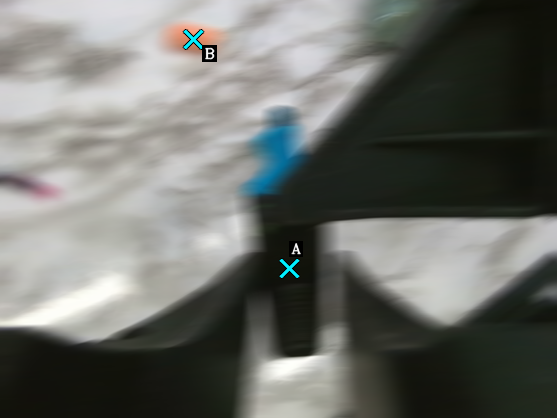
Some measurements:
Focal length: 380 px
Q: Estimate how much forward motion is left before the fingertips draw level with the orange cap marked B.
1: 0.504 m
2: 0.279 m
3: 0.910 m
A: 2
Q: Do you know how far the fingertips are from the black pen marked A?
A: 0.013 m
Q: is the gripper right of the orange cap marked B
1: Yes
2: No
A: 1
